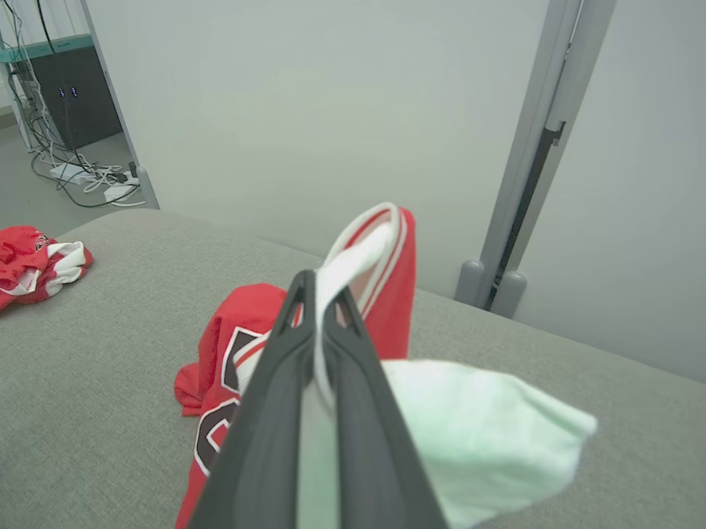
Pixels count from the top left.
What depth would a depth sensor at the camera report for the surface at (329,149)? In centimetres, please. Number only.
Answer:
68.9
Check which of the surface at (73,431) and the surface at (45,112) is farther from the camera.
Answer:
surface at (45,112)
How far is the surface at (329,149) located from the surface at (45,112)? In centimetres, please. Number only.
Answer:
171.6
